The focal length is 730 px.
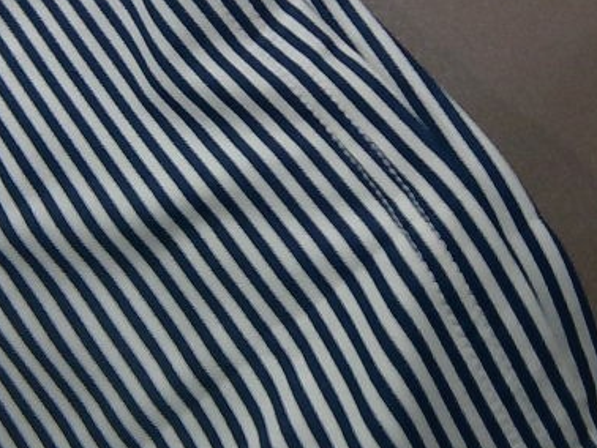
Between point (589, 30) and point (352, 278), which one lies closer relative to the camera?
point (352, 278)

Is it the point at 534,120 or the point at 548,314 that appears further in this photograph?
the point at 534,120

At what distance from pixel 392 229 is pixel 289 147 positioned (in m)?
0.036

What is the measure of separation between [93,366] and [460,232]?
10.0cm

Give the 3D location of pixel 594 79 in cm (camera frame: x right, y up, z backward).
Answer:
(8.2, 4.0, -20.0)

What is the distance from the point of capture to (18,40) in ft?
0.708

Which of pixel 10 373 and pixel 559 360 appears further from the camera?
pixel 10 373

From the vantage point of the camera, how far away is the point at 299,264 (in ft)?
0.611

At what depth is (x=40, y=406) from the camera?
194mm

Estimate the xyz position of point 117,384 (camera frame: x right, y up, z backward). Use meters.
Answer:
(-0.047, -0.041, -0.190)

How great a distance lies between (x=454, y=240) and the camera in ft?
0.575

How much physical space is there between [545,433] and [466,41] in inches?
4.26

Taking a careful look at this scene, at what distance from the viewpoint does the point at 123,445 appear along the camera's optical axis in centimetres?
18.9

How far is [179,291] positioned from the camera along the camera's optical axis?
19.3 cm

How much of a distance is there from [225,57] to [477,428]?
11.7cm

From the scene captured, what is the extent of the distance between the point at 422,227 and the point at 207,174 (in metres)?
0.059

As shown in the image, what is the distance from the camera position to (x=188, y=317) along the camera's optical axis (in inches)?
7.50

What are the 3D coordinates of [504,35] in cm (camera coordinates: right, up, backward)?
(5.9, 5.4, -20.7)

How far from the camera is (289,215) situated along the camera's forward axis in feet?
0.621

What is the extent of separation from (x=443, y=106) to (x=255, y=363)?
0.269 ft

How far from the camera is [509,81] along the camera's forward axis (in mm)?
203
